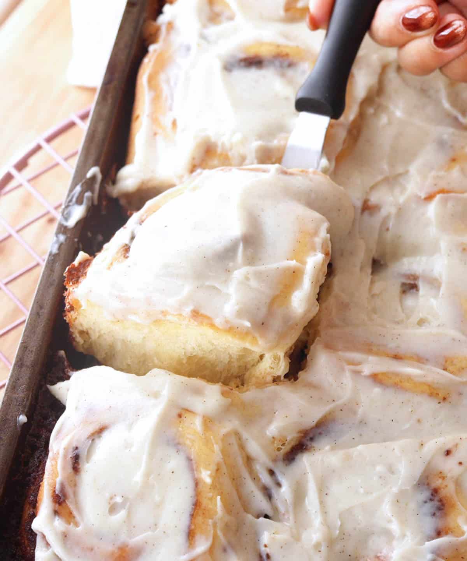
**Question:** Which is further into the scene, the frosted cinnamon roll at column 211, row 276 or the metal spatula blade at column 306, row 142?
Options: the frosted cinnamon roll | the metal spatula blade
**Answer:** the metal spatula blade

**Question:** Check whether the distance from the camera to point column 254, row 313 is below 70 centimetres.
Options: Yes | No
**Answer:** Yes

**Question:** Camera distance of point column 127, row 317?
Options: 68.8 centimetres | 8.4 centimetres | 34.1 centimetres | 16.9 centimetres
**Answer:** 34.1 centimetres

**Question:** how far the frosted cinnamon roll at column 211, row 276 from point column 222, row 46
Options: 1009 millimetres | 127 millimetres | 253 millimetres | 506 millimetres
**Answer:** 127 millimetres

